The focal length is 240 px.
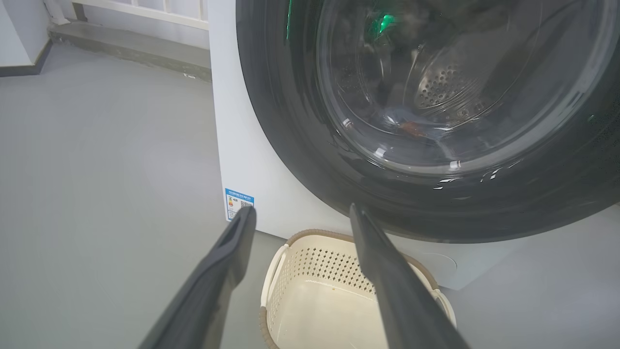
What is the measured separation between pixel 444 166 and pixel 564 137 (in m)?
0.133

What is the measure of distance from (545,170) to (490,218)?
89mm

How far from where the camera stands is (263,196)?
1.599 ft

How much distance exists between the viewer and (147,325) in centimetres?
40.6

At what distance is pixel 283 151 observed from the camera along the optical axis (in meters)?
0.358

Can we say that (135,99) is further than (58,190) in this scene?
Yes

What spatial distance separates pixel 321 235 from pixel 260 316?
174 millimetres

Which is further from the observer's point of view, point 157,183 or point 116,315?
point 157,183

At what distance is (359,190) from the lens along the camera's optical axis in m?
0.375

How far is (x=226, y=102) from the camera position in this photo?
0.373 meters

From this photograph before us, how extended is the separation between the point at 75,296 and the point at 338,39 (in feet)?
2.071

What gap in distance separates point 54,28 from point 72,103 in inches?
26.05

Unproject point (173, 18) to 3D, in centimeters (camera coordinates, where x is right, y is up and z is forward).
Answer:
(-62.6, 69.5, 105.8)

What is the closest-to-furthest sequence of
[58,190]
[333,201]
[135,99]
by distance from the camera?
[333,201] < [58,190] < [135,99]

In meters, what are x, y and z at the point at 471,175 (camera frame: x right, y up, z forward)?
(0.226, -0.009, 0.329)

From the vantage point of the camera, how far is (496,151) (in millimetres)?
320

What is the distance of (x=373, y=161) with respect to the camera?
36.1 cm

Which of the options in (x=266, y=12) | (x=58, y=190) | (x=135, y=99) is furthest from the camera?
(x=135, y=99)

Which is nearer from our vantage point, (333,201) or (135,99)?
(333,201)

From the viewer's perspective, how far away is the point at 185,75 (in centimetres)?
111.8

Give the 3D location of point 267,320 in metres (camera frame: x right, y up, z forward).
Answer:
(-0.062, -0.222, 0.346)

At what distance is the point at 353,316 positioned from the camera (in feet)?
1.587

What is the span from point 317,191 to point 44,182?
2.402ft
